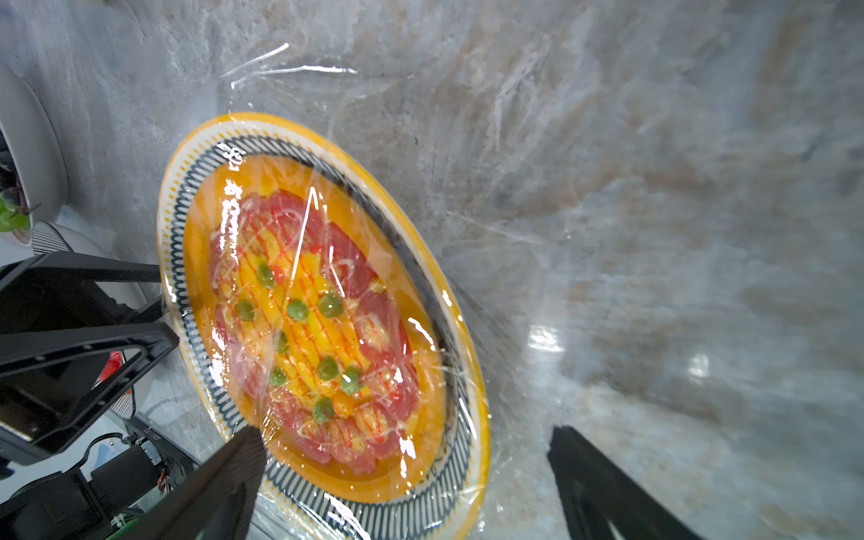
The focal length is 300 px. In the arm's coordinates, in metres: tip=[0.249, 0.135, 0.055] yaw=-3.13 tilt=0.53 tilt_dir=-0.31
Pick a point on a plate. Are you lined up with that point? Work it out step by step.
Plate: at (436, 509)
Spot straight below the gripper: (447, 393)
Error right in the image ≈ -0.001 m
Error up in the image ≈ -0.052 m
Image right, in the arm's axes = (cos(yaw), sin(yaw)) = (cos(-3.13), sin(-3.13)) = (-1.000, -0.012)
Image up, in the arm's axes = (-sin(yaw), cos(yaw)) = (0.012, -1.000)
Move = error right × image right + error up × image up = -0.001 × (-1.000, -0.012) + (-0.052) × (0.012, -1.000) = (0.000, 0.052) m
Target = tip + move = (0.249, 0.135) + (0.000, 0.052) = (0.249, 0.187) m
Length of the move = √(0.000² + 0.052²) = 0.052 m
Lined up (within 0.02 m)? 0.052 ≥ 0.02, so no
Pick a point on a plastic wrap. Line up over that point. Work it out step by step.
Plastic wrap: at (328, 349)
Spot straight below the gripper: (447, 393)
Error right in the image ≈ -0.062 m
Error up in the image ≈ 0.000 m
Image right, in the arm's axes = (cos(yaw), sin(yaw)) = (cos(-3.13), sin(-3.13)) = (-1.000, -0.012)
Image up, in the arm's axes = (-sin(yaw), cos(yaw)) = (0.012, -1.000)
Move = error right × image right + error up × image up = -0.062 × (-1.000, -0.012) + 0.000 × (0.012, -1.000) = (0.062, 0.001) m
Target = tip + move = (0.249, 0.135) + (0.062, 0.001) = (0.311, 0.136) m
Length of the move = √(0.062² + 0.001²) = 0.062 m
Lined up already (within 0.02 m)? 0.062 ≥ 0.02, so no
